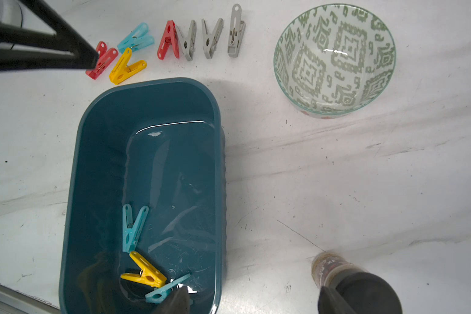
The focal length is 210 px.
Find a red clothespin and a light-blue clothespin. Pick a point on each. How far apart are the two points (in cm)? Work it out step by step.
Red clothespin: at (107, 56), depth ≈ 32.1 cm
Light-blue clothespin: at (138, 40), depth ≈ 31.7 cm
Offset across the image ≈ 5.5 cm
Depth offset = 32.1 − 31.7 = 0.4 cm
Straight-line distance = √(offset across the image² + depth offset²) = √(5.5² + 0.4²) = 5.5 cm
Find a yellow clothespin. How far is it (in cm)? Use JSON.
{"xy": [150, 277], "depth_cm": 24.7}
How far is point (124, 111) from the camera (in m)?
0.255
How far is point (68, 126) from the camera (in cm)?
31.3
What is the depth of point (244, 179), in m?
0.259
